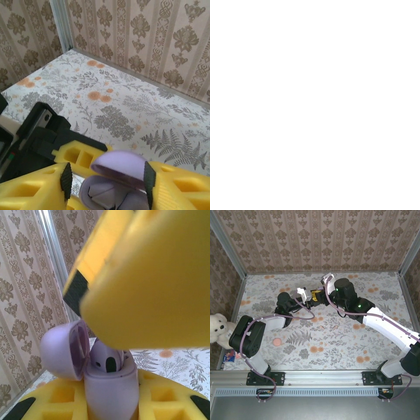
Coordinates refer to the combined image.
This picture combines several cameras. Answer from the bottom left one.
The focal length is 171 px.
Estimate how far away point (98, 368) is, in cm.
6.0
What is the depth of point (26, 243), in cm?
60.3
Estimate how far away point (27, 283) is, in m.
0.59
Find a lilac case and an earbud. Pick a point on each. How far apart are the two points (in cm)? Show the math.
Lilac case: at (110, 389), depth ≈ 5.3 cm
Earbud: at (106, 363), depth ≈ 5.8 cm
Gap in the image plane ≈ 0.7 cm
Depth gap = 5.8 - 5.3 = 0.5 cm
Straight-line distance = √(gap in the image plane² + depth gap²) = √(0.7² + 0.5²) = 0.9 cm
